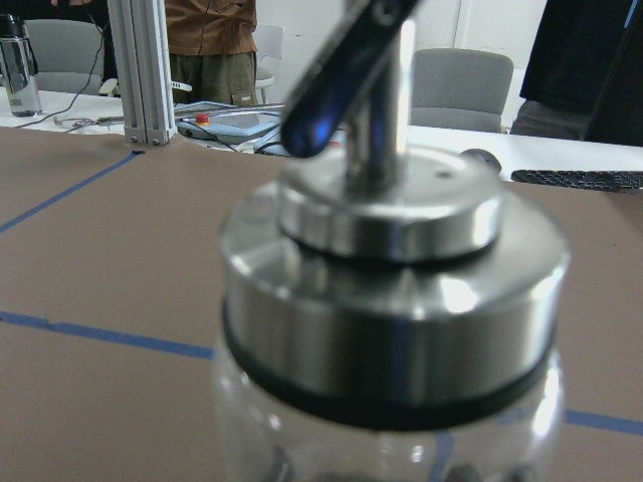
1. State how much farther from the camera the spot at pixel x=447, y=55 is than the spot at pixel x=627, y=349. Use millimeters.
approx. 1649 millimetres
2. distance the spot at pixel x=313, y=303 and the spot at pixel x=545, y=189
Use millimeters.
approx. 485 millimetres
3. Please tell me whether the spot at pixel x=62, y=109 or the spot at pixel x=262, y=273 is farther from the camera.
the spot at pixel x=62, y=109
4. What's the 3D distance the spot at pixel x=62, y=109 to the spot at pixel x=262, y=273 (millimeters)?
approx. 1252 millimetres
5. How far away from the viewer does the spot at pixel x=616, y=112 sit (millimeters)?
approx. 650 millimetres
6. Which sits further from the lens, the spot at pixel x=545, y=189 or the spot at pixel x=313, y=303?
the spot at pixel x=545, y=189
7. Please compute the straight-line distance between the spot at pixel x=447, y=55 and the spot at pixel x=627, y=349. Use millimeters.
approx. 1885 millimetres
